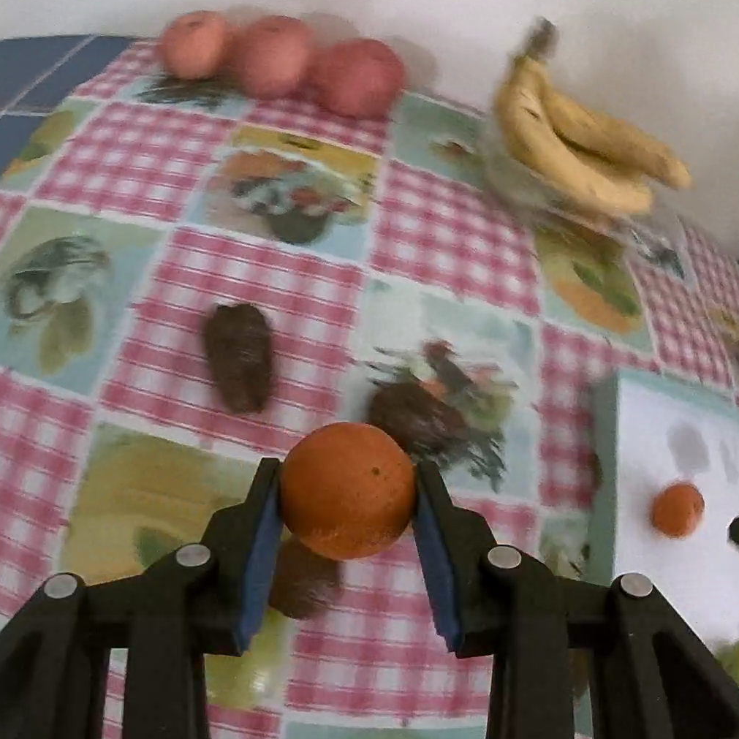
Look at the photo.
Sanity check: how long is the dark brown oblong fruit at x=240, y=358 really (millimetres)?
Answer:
54 mm.
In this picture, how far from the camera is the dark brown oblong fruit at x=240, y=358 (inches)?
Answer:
8.1 in.
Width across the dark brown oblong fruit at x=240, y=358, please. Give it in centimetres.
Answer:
3.4 cm.
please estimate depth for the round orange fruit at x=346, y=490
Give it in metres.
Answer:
0.097 m.
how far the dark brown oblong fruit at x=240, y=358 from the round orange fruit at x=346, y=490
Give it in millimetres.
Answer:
121 mm.
